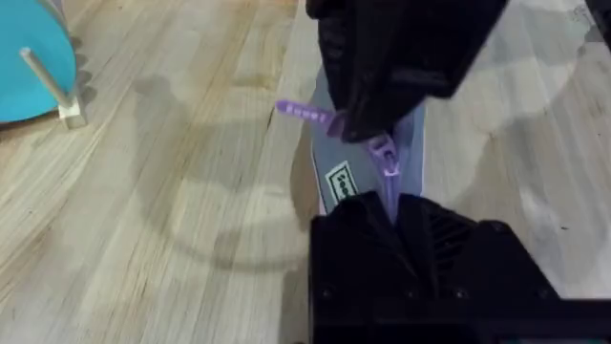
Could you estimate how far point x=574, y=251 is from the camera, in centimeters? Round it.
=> Roughly 28 cm from the viewpoint.
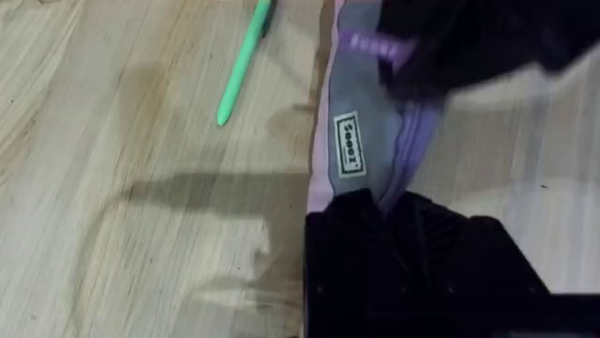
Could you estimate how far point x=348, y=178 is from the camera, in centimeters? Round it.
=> Roughly 19 cm from the viewpoint.
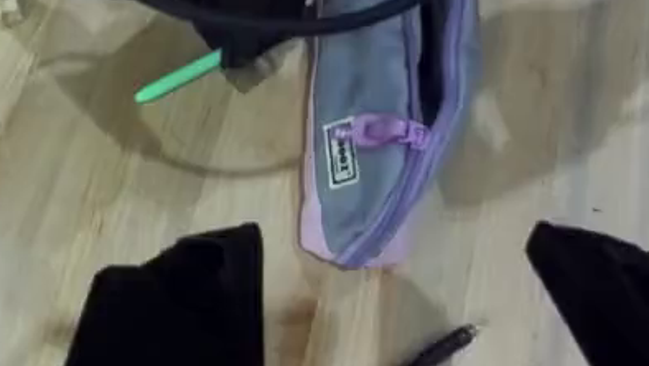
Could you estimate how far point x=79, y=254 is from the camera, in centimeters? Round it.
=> Roughly 36 cm from the viewpoint.
